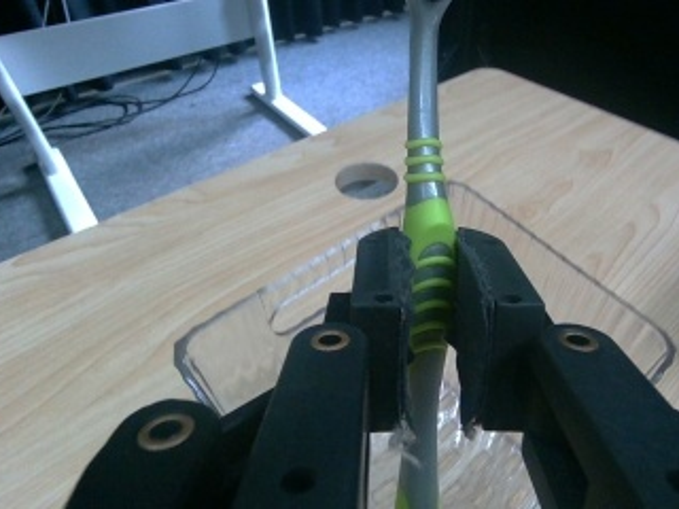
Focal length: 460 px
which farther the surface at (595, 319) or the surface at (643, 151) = The surface at (643, 151)
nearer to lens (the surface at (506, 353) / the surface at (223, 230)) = The surface at (506, 353)
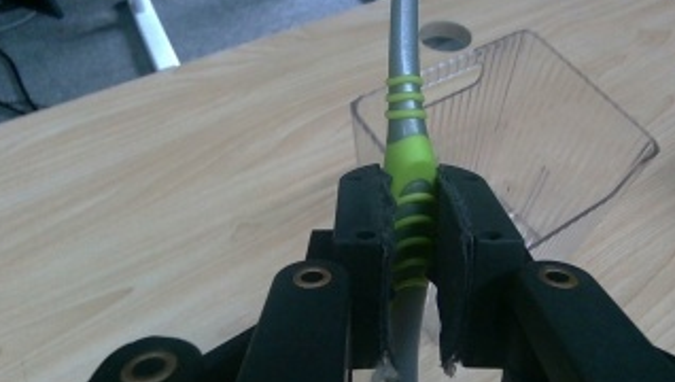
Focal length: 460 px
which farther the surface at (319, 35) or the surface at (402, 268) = The surface at (319, 35)
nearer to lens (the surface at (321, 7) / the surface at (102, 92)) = The surface at (102, 92)
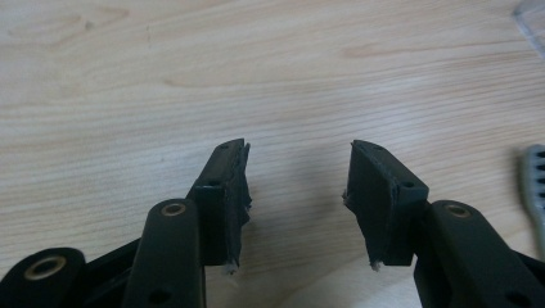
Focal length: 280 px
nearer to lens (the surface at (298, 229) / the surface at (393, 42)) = The surface at (298, 229)
